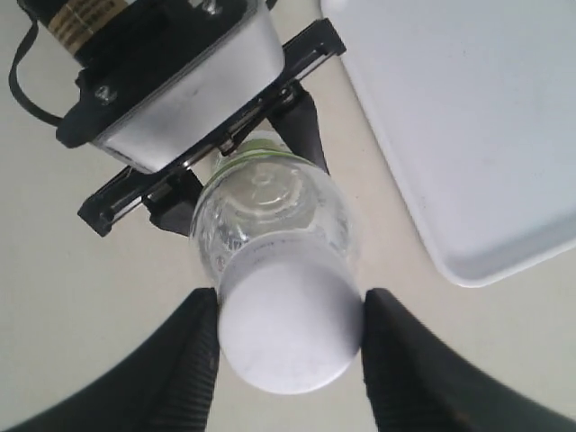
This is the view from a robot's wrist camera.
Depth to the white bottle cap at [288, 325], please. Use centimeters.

9.5 cm.

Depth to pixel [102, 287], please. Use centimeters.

33.1 cm.

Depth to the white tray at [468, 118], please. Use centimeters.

34.4 cm.

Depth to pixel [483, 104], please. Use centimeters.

34.4 cm.

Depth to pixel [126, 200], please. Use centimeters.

24.0 cm.

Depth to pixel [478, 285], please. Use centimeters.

34.4 cm.

